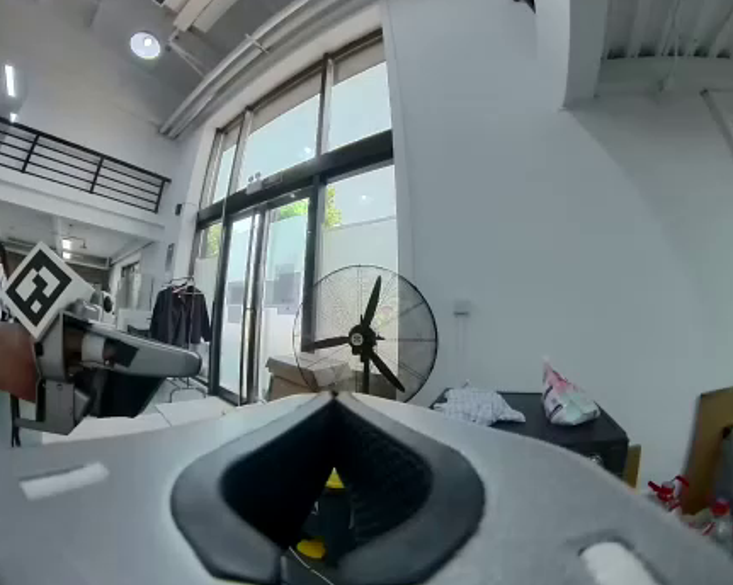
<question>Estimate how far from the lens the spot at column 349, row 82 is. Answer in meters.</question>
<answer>~2.355 m</answer>
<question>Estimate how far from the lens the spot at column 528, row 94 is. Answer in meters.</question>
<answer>~1.214 m</answer>
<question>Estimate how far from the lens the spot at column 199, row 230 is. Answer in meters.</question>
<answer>~3.435 m</answer>
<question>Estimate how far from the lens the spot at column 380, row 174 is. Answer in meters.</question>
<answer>~2.060 m</answer>
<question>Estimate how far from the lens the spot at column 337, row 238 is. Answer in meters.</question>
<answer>~2.214 m</answer>
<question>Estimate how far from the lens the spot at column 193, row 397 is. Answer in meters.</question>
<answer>~2.668 m</answer>
